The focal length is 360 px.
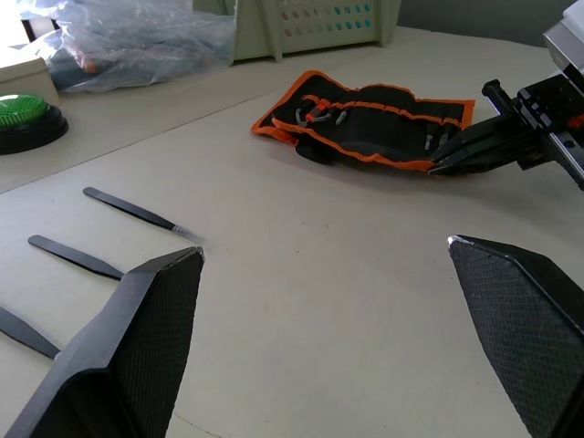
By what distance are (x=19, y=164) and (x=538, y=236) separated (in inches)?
16.59

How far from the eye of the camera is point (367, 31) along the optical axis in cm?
57.2

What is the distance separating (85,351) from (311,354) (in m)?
0.131

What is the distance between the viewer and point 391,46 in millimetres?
605

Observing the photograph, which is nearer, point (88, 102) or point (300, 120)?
point (300, 120)

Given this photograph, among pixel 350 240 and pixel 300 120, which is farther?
pixel 300 120

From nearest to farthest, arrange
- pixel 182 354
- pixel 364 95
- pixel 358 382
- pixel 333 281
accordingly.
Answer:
pixel 182 354
pixel 358 382
pixel 333 281
pixel 364 95

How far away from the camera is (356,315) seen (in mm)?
191

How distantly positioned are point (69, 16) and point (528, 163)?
49.4 cm

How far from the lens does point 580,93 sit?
21.9cm

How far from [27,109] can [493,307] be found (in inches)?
15.80

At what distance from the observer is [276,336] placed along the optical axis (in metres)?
0.179

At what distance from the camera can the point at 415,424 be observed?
0.147 m

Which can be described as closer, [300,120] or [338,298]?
[338,298]

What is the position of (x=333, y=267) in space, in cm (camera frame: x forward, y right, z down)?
(21.7, 2.4, 3.2)

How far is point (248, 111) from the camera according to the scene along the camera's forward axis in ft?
1.334

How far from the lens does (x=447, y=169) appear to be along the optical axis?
0.269m

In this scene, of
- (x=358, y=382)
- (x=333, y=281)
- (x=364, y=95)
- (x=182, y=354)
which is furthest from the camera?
(x=364, y=95)

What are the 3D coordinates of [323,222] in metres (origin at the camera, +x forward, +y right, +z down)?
(0.250, 0.021, 0.004)

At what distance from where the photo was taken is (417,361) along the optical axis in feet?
0.557

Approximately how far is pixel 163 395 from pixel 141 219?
20.0 cm

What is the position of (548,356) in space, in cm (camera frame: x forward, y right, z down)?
(6.2, 4.5, 2.5)

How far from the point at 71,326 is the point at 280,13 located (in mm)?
476
